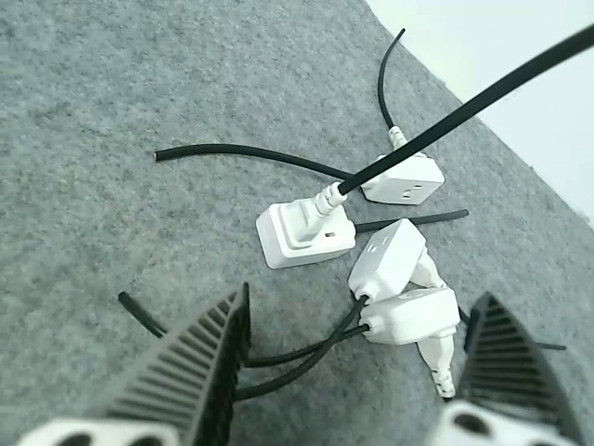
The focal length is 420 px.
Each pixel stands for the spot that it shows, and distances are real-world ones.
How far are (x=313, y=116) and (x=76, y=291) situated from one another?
184 mm

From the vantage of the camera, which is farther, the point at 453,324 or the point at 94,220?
the point at 453,324

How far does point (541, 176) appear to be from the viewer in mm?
420

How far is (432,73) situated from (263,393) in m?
0.343

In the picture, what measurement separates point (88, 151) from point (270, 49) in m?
0.153

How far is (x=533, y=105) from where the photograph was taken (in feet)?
1.261

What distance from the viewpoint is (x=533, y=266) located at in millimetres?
344

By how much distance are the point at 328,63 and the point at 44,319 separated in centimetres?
25.5

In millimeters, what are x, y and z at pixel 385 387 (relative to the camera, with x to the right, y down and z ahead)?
(48, 86, 222)

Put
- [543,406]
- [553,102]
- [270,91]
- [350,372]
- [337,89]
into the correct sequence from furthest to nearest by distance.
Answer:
[553,102], [337,89], [270,91], [350,372], [543,406]

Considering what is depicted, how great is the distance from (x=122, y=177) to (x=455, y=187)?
0.251m

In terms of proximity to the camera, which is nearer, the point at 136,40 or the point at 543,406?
the point at 543,406

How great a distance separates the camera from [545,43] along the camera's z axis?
0.352 metres

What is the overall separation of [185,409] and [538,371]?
74 millimetres

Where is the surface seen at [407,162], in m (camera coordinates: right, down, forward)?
(0.072, -0.040, 0.268)

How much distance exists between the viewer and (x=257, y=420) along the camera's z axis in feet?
0.598

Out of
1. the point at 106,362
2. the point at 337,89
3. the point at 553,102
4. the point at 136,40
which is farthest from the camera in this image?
the point at 553,102

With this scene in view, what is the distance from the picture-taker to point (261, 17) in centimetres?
30.3

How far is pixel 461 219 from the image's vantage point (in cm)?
32.2

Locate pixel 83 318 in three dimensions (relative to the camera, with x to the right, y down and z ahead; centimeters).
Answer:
(-8.4, 3.7, 16.6)

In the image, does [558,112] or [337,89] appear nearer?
[337,89]

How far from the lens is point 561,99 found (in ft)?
1.223

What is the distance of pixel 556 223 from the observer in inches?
15.53
